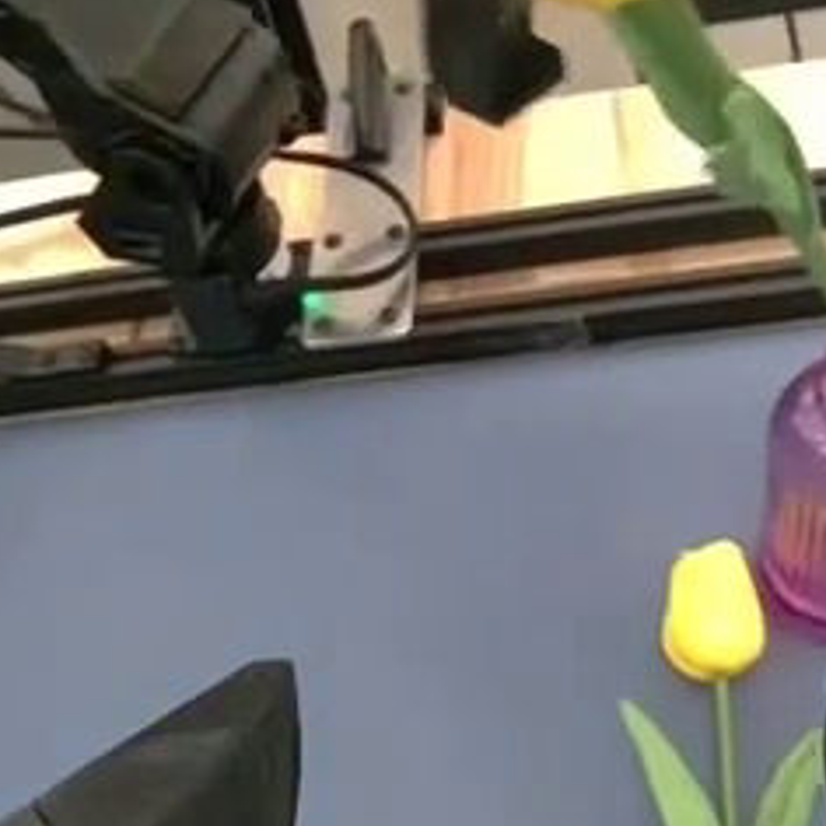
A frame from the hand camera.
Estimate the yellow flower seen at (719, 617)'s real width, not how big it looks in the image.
1.3 inches

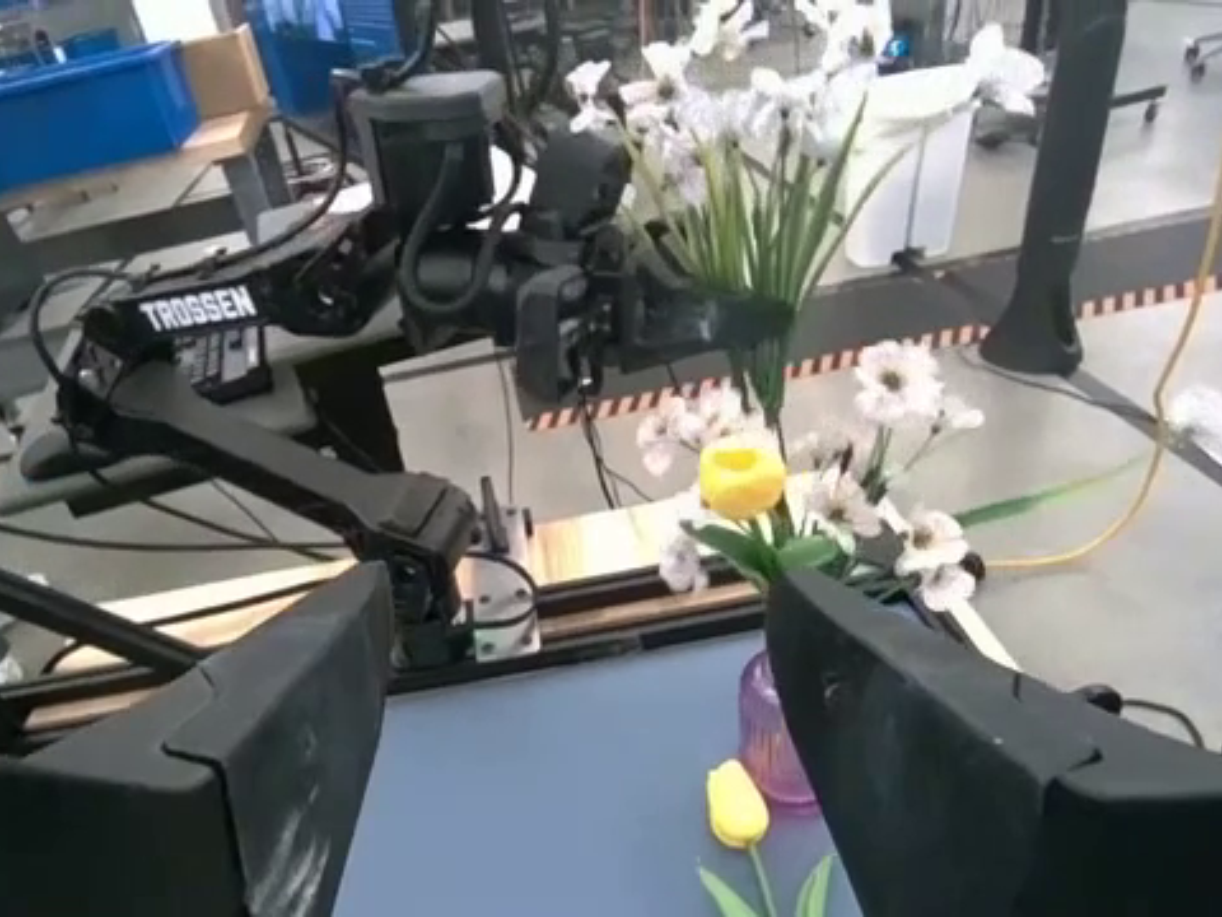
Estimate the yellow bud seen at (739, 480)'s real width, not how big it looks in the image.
1.3 inches

